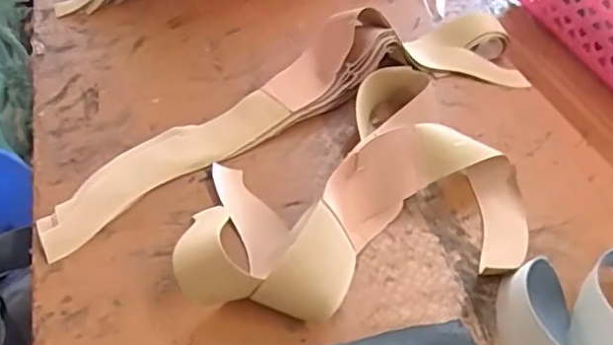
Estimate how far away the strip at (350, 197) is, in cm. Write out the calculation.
Endpoints: (172, 261), (515, 170)
Real size ≈ 30.0 cm
Size in pixels = sqrt((515 - 172)^2 + (261 - 170)^2) = 355 px
Focal length ≈ 640 px
Distance from the camera = focal length * real size / size in pixels = 640 * 30.0 / 355 = 54.1 cm
